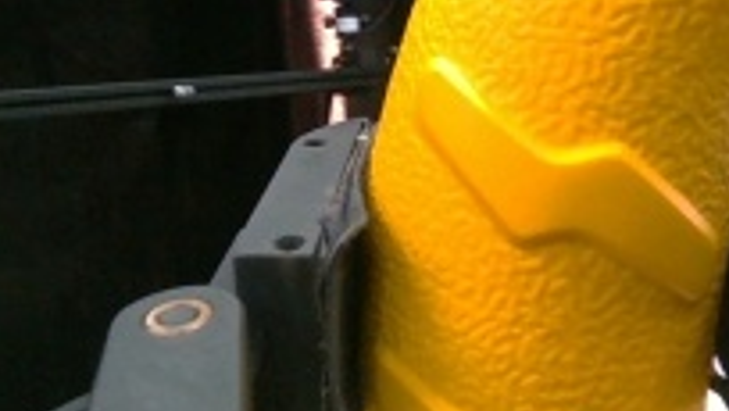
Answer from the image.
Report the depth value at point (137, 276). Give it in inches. around 51.2 in
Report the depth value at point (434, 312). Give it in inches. around 3.0 in
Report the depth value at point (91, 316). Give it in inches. around 49.7 in
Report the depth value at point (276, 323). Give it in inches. around 3.0 in
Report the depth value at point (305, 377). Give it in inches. around 3.1 in
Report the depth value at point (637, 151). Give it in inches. around 2.6 in
